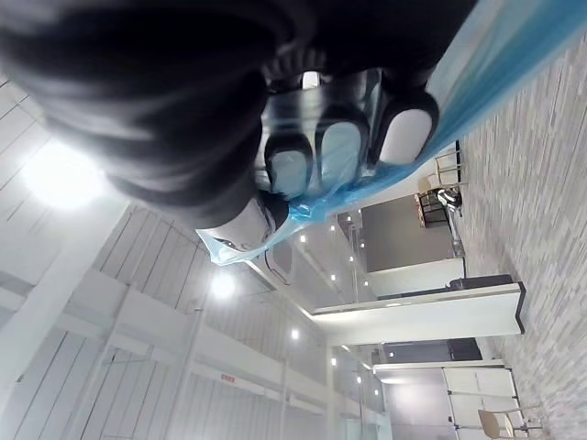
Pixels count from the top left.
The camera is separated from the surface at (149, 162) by 5.9 centimeters.
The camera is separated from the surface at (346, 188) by 11.2 centimeters.
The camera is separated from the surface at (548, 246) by 168.7 centimeters.
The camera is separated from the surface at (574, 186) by 131.5 centimeters.
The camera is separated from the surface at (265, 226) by 10.5 centimeters.
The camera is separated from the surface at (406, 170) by 10.6 centimeters.
